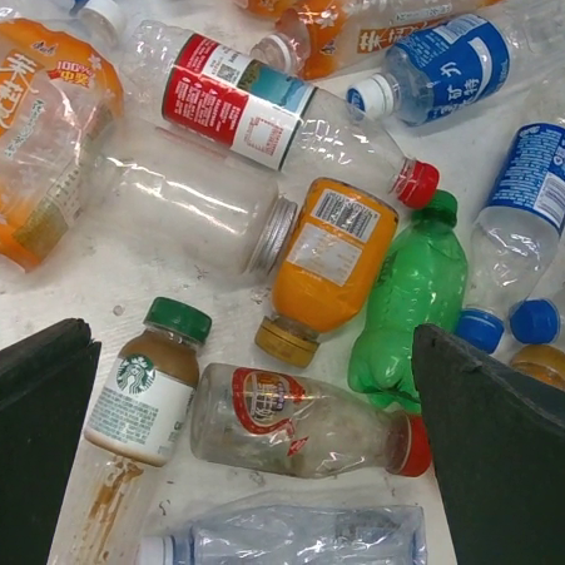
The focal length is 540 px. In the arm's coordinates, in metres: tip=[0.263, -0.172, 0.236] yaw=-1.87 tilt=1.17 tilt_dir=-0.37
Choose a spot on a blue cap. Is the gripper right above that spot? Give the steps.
Blue cap: at (480, 327)
Going straight down, the gripper lands at: (213, 379)
Gap right in the image ≈ 0.175 m
Gap up in the image ≈ 0.038 m
Image right, in the arm's axes = (cos(yaw), sin(yaw)) = (cos(-1.87), sin(-1.87)) = (-0.295, -0.956)
Image up, in the arm's axes = (-sin(yaw), cos(yaw)) = (0.956, -0.295)
Move = gap right × image right + gap up × image up = 0.175 × (-0.295, -0.956) + 0.038 × (0.956, -0.295) = (-0.015, -0.179) m
Goal = tip + move = (0.263, -0.172) + (-0.015, -0.179) = (0.248, -0.351) m
Distance to move = √((-0.015)² + (-0.179)²) = 0.180 m
Lined up (within 0.02 m)? 0.180 ≥ 0.02, so no
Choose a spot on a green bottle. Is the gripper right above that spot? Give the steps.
Green bottle: at (417, 292)
Going straight down, the gripper lands at: (213, 379)
Gap right in the image ≈ 0.127 m
Gap up in the image ≈ 0.057 m
Image right, in the arm's axes = (cos(yaw), sin(yaw)) = (cos(-1.87), sin(-1.87)) = (-0.295, -0.956)
Image up, in the arm's axes = (-sin(yaw), cos(yaw)) = (0.956, -0.295)
Move = gap right × image right + gap up × image up = 0.127 × (-0.295, -0.956) + 0.057 × (0.956, -0.295) = (0.017, -0.138) m
Goal = tip + move = (0.263, -0.172) + (0.017, -0.138) = (0.280, -0.310) m
Distance to move = √(0.017² + (-0.138)²) = 0.139 m
Lined up (within 0.02 m)? 0.139 ≥ 0.02, so no
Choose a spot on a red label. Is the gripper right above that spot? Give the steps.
Red label: at (203, 104)
Going straight down, the gripper lands at: (213, 379)
Gap right in the image ≈ -0.012 m
Gap up in the image ≈ 0.176 m
Image right, in the arm's axes = (cos(yaw), sin(yaw)) = (cos(-1.87), sin(-1.87)) = (-0.295, -0.956)
Image up, in the arm's axes = (-sin(yaw), cos(yaw)) = (0.956, -0.295)
Move = gap right × image right + gap up × image up = -0.012 × (-0.295, -0.956) + 0.176 × (0.956, -0.295) = (0.172, -0.040) m
Goal = tip + move = (0.263, -0.172) + (0.172, -0.040) = (0.435, -0.212) m
Distance to move = √(0.172² + (-0.040)²) = 0.177 m
Lined up (within 0.02 m)? 0.177 ≥ 0.02, so no
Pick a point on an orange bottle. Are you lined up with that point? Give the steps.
Orange bottle: at (347, 221)
Going straight down, the gripper lands at: (213, 379)
Gap right in the image ≈ 0.076 m
Gap up in the image ≈ 0.093 m
Image right, in the arm's axes = (cos(yaw), sin(yaw)) = (cos(-1.87), sin(-1.87)) = (-0.295, -0.956)
Image up, in the arm's axes = (-sin(yaw), cos(yaw)) = (0.956, -0.295)
Move = gap right × image right + gap up × image up = 0.076 × (-0.295, -0.956) + 0.093 × (0.956, -0.295) = (0.066, -0.100) m
Goal = tip + move = (0.263, -0.172) + (0.066, -0.100) = (0.329, -0.272) m
Distance to move = √(0.066² + (-0.100)²) = 0.120 m
Lined up (within 0.02 m)? 0.120 ≥ 0.02, so no
